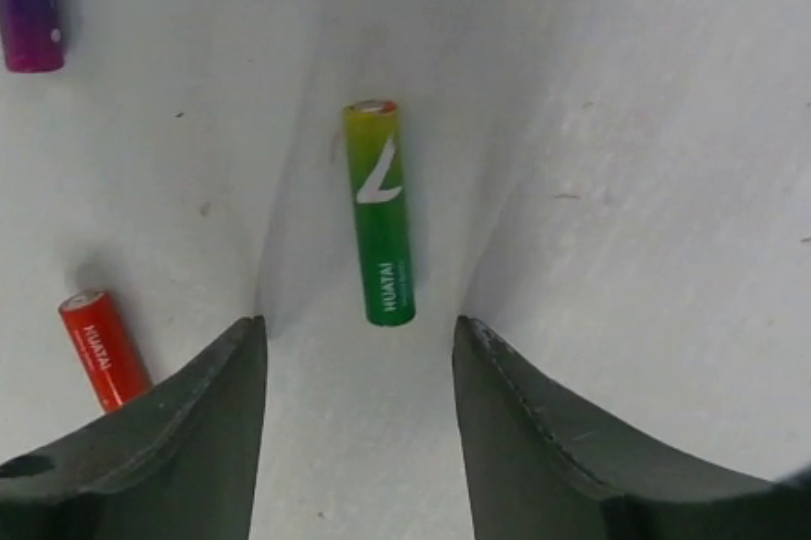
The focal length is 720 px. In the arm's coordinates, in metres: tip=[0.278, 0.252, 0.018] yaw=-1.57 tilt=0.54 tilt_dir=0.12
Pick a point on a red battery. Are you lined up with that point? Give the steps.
Red battery: at (119, 378)
Where the gripper would land: (360, 327)
Gap right in the picture: about -0.051 m
Gap up in the picture: about -0.010 m
Picture right, in the arm's axes = (cos(yaw), sin(yaw)) = (cos(-1.57), sin(-1.57)) = (0.001, -1.000)
Picture up, in the arm's axes = (-sin(yaw), cos(yaw)) = (1.000, 0.001)
Move = gap right * picture right + gap up * picture up = -0.051 * (0.001, -1.000) + (-0.010) * (1.000, 0.001) = (-0.010, 0.051) m
Target = tip + move = (0.278, 0.252) + (-0.010, 0.051) = (0.268, 0.303) m
Length of the move = sqrt((-0.010)^2 + 0.051^2) = 0.052 m
Lined up (within 0.02 m)? 0.052 >= 0.02, so no
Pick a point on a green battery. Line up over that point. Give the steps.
Green battery: at (370, 121)
Where the gripper would land: (360, 327)
Gap right in the picture: about 0.003 m
Gap up in the picture: about 0.045 m
Picture right, in the arm's axes = (cos(yaw), sin(yaw)) = (cos(-1.57), sin(-1.57)) = (0.001, -1.000)
Picture up, in the arm's axes = (-sin(yaw), cos(yaw)) = (1.000, 0.001)
Move = gap right * picture right + gap up * picture up = 0.003 * (0.001, -1.000) + 0.045 * (1.000, 0.001) = (0.045, -0.003) m
Target = tip + move = (0.278, 0.252) + (0.045, -0.003) = (0.323, 0.249) m
Length of the move = sqrt(0.045^2 + (-0.003)^2) = 0.045 m
Lined up before the move (within 0.02 m)? 0.045 >= 0.02, so no
